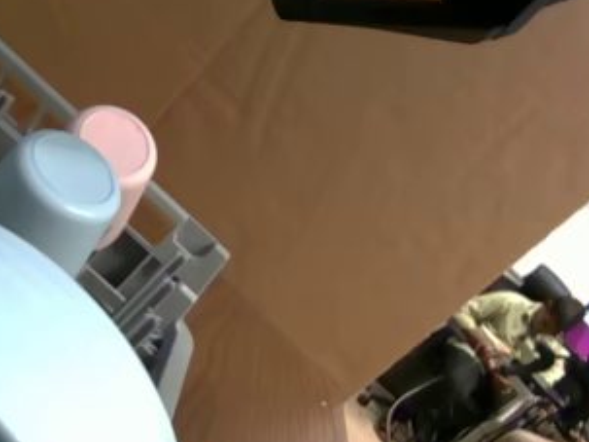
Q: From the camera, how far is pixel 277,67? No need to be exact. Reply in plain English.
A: It's roughly 69 centimetres from the lens.
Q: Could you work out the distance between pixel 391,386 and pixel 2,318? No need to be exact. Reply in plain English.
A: Looks like 333 centimetres.
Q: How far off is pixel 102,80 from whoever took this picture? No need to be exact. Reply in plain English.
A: Roughly 69 centimetres from the viewpoint.
